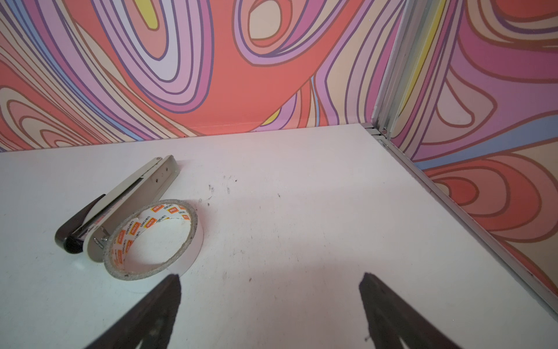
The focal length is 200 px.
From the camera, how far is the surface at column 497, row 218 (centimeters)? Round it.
26 cm
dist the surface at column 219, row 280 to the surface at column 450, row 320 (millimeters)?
199 mm
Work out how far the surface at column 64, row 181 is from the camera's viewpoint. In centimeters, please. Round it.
31 cm
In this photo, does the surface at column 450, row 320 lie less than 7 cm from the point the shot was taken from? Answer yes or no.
No
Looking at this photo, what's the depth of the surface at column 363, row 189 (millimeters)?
274 mm
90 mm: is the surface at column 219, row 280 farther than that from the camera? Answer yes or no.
Yes
